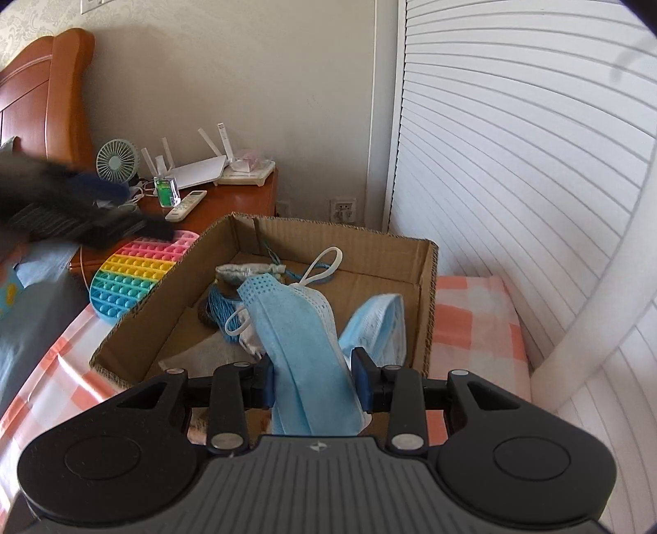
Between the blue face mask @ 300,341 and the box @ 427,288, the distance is 18.6 centimeters.
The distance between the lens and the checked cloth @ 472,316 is 31.9 centimeters.
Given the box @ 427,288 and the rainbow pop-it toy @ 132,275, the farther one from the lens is the rainbow pop-it toy.
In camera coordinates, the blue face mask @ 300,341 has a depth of 12.4 centimeters.
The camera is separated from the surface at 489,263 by 40.6 centimeters.
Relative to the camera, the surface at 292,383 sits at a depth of 11.6 centimeters.
